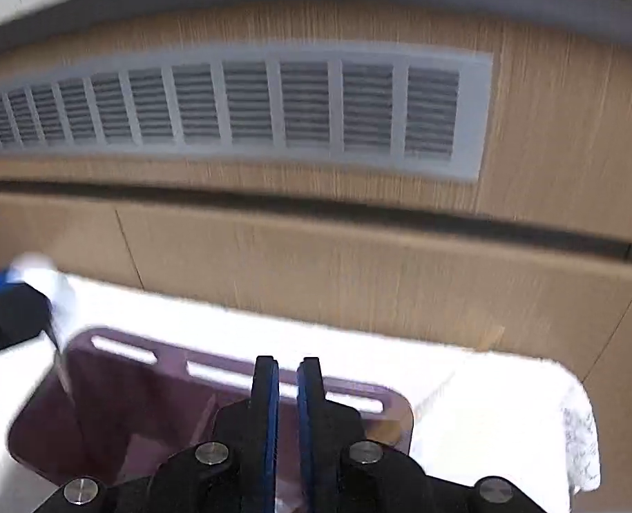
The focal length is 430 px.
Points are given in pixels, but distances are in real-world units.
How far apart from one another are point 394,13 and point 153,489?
23.3 cm

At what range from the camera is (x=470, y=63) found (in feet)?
0.683

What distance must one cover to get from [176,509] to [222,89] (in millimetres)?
247

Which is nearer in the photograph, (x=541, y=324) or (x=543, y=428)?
(x=543, y=428)

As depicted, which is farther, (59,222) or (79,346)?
(59,222)

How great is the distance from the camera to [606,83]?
18.8cm

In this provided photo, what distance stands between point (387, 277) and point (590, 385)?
0.784ft

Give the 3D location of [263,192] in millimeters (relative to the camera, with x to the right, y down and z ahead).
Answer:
(-37, -45, 298)

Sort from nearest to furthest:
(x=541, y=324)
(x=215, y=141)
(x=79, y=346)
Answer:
1. (x=79, y=346)
2. (x=215, y=141)
3. (x=541, y=324)

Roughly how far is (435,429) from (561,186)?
18.6 cm

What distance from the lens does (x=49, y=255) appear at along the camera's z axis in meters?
0.418

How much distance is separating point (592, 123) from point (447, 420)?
8.76 inches

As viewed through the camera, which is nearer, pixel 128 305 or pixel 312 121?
pixel 312 121

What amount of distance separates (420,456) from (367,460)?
0.707 feet

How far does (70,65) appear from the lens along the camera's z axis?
0.856ft

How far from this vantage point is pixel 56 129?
30.3 centimetres

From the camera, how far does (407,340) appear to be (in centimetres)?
34.5

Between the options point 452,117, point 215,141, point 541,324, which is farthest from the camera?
point 541,324

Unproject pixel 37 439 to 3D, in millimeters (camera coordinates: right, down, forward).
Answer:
(-144, 97, 173)

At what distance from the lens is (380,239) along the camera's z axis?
0.985 ft

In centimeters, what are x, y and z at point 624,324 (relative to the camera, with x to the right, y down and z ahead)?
(25.9, 5.5, 28.4)

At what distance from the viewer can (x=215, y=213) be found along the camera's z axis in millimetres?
324

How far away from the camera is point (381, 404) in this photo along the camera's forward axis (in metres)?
0.184
